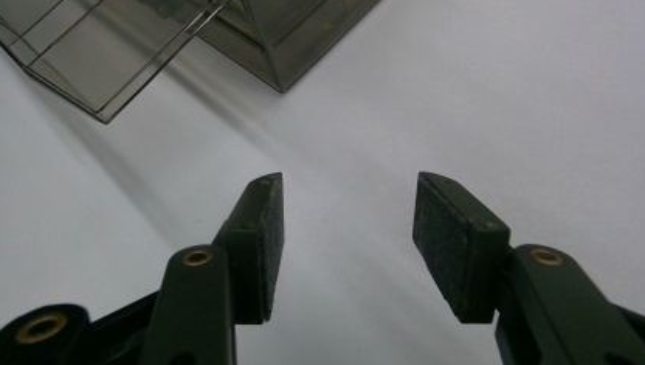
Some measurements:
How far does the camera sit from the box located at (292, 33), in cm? ~17.7 cm.
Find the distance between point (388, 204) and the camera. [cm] ~16.9 cm.
